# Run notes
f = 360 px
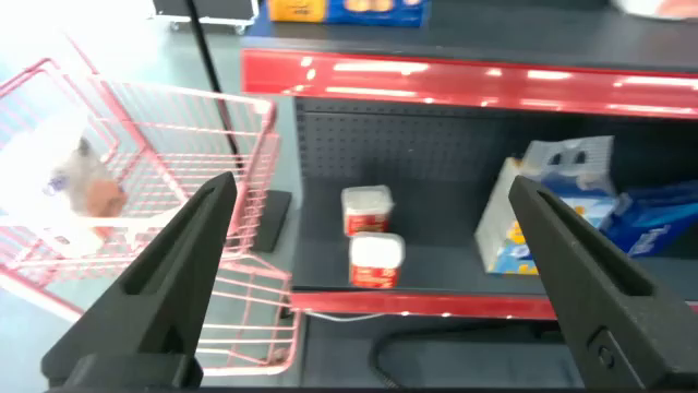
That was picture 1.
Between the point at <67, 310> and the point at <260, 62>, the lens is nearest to the point at <260, 62>.
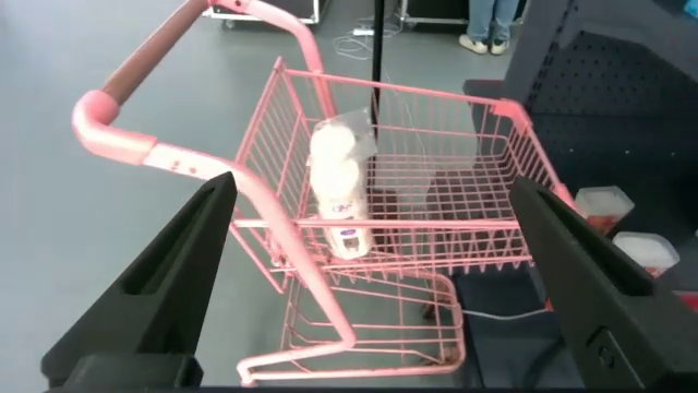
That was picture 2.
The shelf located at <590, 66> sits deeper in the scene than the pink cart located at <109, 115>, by 0.288 metres.
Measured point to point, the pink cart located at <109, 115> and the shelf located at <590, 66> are 0.778 metres apart.
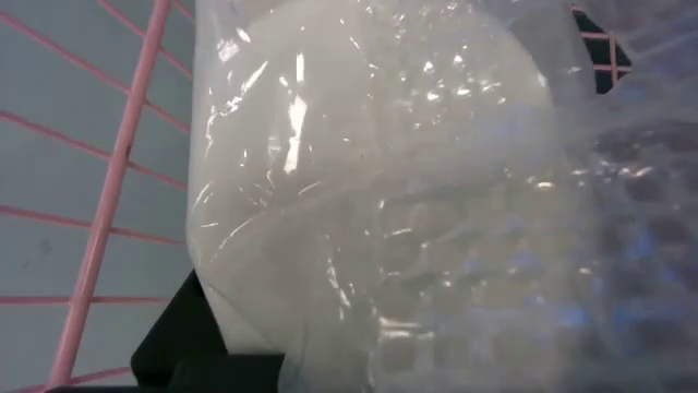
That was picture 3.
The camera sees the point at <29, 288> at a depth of 0.858 metres.
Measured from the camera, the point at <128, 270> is 0.869 metres away.
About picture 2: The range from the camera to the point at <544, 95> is 0.711 metres.
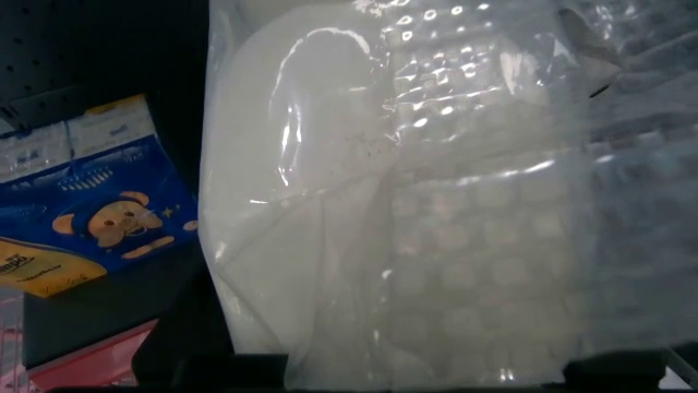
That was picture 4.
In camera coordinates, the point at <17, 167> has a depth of 0.229 metres.
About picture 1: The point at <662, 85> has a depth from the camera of 0.330 metres.
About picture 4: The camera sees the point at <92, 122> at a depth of 0.250 metres.
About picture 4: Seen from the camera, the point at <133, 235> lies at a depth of 0.312 metres.
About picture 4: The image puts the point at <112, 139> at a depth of 0.241 metres.
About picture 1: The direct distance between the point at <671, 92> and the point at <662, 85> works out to 0.011 metres.
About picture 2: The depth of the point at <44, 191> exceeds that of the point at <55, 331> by 0.402 metres.
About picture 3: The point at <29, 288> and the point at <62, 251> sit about 0.106 metres from each other.
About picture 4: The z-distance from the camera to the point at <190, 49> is 0.466 metres.
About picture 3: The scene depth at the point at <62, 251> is 0.884 metres.
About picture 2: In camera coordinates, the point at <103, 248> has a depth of 1.407 metres.
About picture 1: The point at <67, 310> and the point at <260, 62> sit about 0.616 metres from each other.
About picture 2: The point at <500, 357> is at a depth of 0.980 metres.
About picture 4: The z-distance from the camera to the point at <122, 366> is 0.322 metres.
